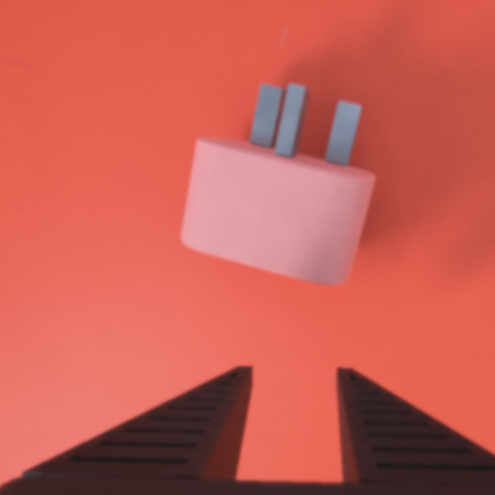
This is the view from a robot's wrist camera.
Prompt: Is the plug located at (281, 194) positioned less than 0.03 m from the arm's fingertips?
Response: No

